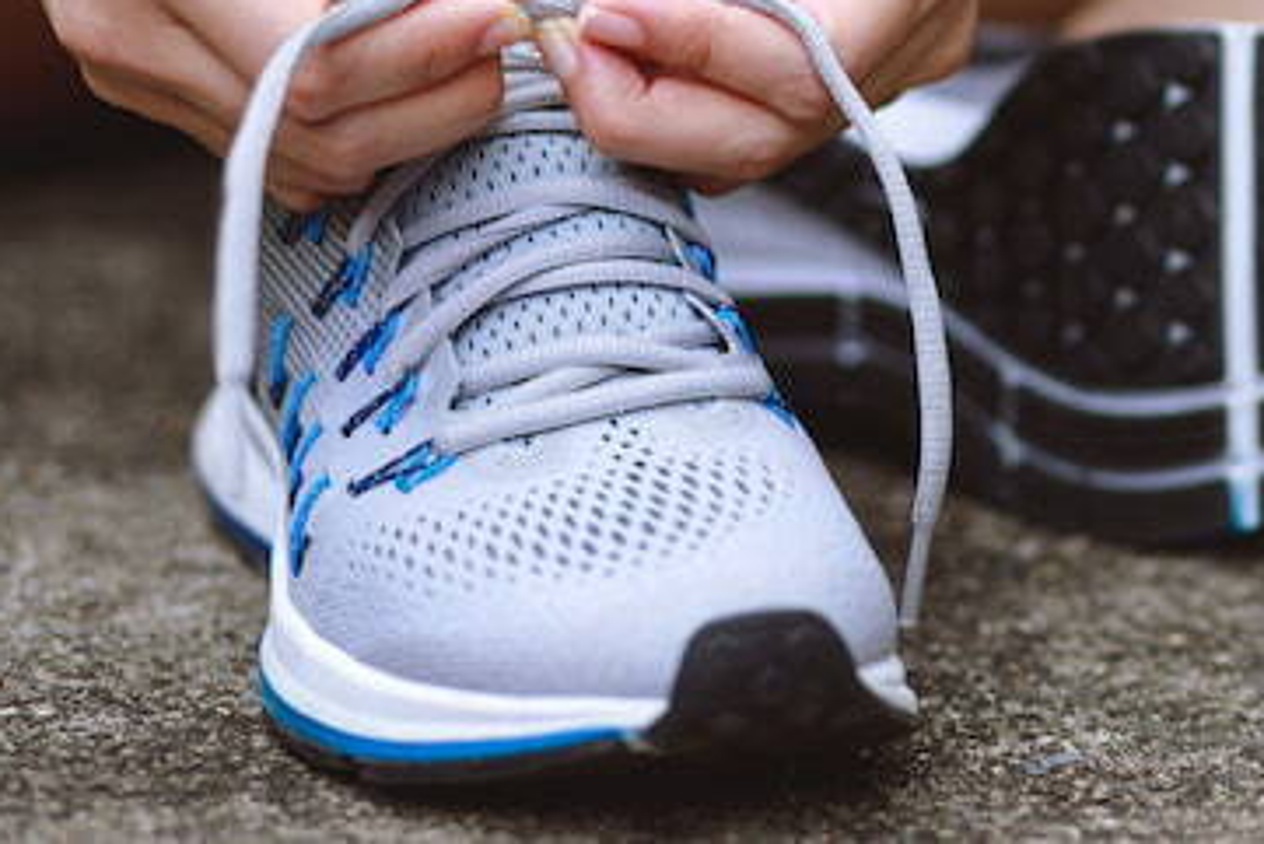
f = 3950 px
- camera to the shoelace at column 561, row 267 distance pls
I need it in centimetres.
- 62.1 cm
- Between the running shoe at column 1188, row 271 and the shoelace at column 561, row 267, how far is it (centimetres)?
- 13.4 cm
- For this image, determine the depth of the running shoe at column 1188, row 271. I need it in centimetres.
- 71.2 cm
